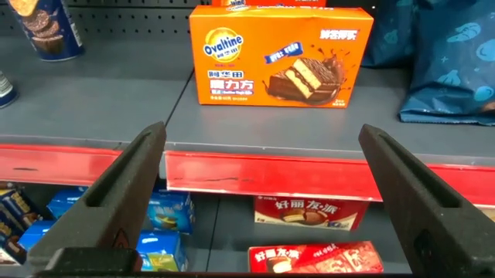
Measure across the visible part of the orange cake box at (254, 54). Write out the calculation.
Real size ~ 18.1 cm
Edge pixels: (193, 53), (361, 58)
Apparent size = sqrt((361 - 193)**2 + (58 - 53)**2) = 168 px
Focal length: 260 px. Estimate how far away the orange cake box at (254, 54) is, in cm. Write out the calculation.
Distance from the camera = focal length * real size / apparent size = 260 * 18.1 / 168 = 28.0 cm
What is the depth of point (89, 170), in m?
0.26
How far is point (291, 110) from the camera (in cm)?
30.6
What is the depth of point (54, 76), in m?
0.37
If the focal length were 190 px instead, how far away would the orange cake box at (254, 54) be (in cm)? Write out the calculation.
Distance from the camera = focal length * real size / apparent size = 190 * 18.1 / 168 = 20.5 cm
